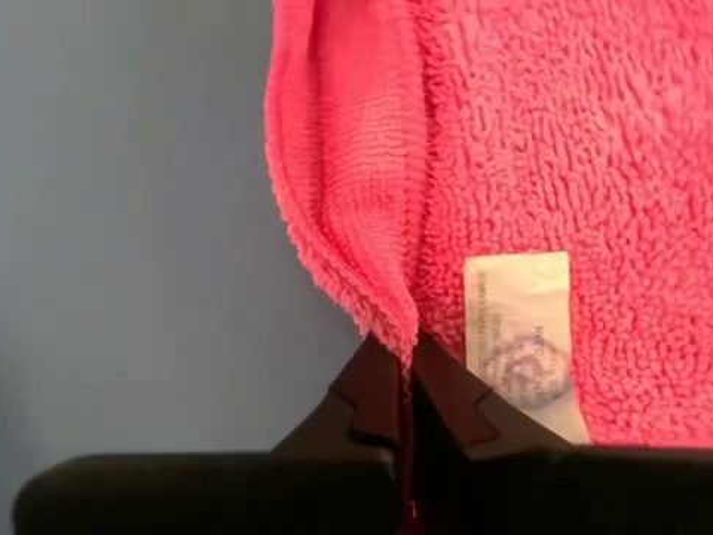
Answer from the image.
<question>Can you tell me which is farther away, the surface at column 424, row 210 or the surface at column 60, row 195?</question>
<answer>the surface at column 60, row 195</answer>
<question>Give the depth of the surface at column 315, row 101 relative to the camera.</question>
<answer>around 12.2 cm</answer>
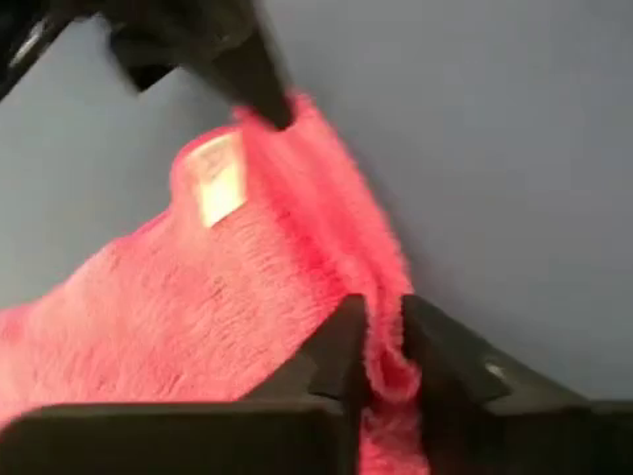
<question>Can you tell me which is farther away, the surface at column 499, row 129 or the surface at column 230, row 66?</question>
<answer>the surface at column 230, row 66</answer>
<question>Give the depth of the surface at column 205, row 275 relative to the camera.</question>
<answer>around 15.2 cm</answer>
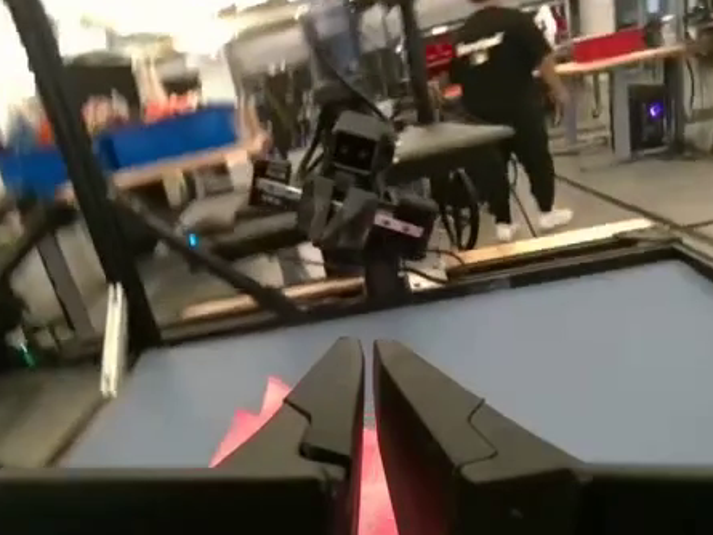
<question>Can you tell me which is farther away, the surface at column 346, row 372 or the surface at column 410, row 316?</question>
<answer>the surface at column 410, row 316</answer>
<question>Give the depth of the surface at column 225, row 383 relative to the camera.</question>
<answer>around 65.1 cm</answer>
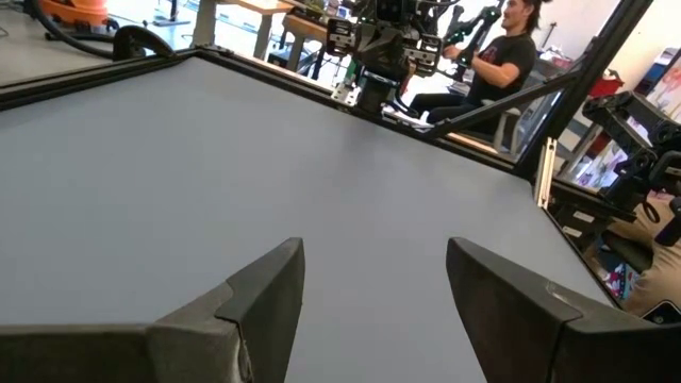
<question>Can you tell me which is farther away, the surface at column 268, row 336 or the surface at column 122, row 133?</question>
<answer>the surface at column 122, row 133</answer>
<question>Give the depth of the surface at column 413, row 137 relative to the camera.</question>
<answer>around 76.9 cm</answer>
